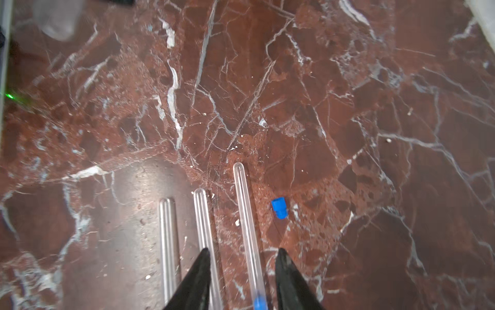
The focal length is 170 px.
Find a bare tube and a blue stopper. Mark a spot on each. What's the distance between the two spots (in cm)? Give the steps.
Bare tube: at (169, 241), depth ≈ 20.4 cm
Blue stopper: at (279, 204), depth ≈ 19.9 cm
Offset across the image ≈ 13.4 cm
Depth offset = 20.4 − 19.9 = 0.5 cm
Straight-line distance = √(offset across the image² + depth offset²) = √(13.4² + 0.5²) = 13.4 cm
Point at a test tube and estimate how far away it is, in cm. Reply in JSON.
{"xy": [255, 273], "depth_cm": 19.3}
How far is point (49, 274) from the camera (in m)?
0.197
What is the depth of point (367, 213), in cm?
21.2
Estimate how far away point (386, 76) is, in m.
0.248
